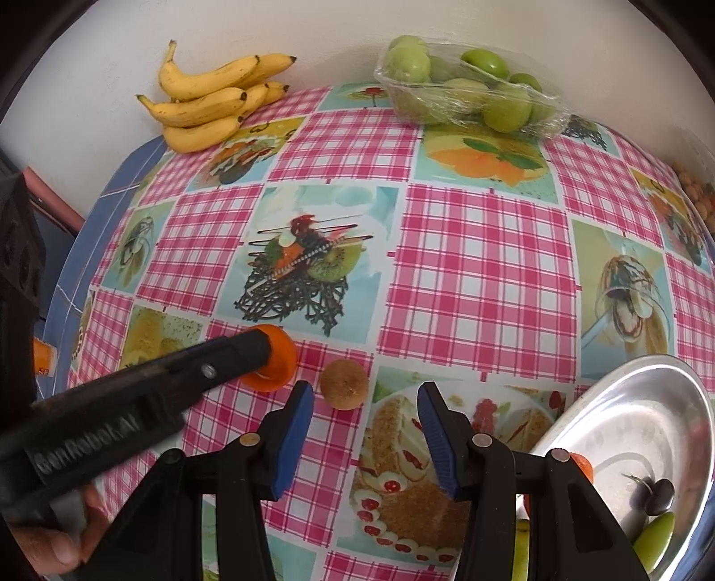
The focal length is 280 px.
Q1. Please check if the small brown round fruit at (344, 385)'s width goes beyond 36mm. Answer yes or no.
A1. no

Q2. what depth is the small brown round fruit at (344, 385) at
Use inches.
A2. 5.2in, roughly.

